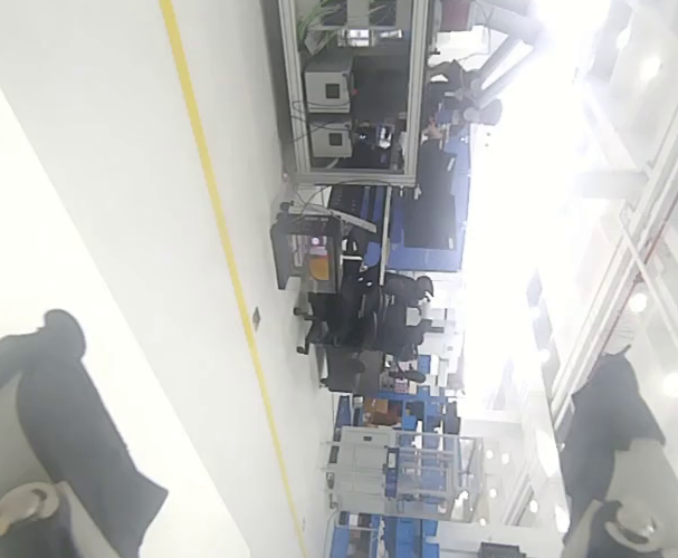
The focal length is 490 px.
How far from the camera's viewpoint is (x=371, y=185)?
3.477 metres

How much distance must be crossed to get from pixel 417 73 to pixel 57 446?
3.321m

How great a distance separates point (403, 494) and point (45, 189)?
226.39 inches

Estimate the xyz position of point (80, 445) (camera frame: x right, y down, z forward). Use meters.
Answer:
(-0.049, 0.032, 0.091)

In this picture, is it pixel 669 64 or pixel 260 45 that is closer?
pixel 260 45

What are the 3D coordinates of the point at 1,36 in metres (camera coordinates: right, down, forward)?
(-0.773, -0.539, 1.259)

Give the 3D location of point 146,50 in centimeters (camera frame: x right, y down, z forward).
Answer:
(-65.5, -75.6, 185.9)

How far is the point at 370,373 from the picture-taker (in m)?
4.694

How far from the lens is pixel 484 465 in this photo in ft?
19.064

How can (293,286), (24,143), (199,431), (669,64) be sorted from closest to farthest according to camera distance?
(24,143) < (199,431) < (293,286) < (669,64)

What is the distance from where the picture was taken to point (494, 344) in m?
6.011

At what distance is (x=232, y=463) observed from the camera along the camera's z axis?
2.672 metres

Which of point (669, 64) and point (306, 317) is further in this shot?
point (669, 64)

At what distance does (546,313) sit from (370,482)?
9.899 feet

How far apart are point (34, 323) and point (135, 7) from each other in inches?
69.31

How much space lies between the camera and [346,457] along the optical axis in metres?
5.463

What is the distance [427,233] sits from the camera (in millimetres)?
3649

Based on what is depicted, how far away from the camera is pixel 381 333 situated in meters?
4.319

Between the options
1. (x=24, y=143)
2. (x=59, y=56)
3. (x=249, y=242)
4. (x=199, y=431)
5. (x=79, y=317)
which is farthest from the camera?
(x=249, y=242)

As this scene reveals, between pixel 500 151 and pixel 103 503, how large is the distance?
5843mm

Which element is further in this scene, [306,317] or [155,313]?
[306,317]

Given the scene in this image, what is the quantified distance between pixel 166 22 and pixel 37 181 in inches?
74.60

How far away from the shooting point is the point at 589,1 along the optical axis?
5.875m
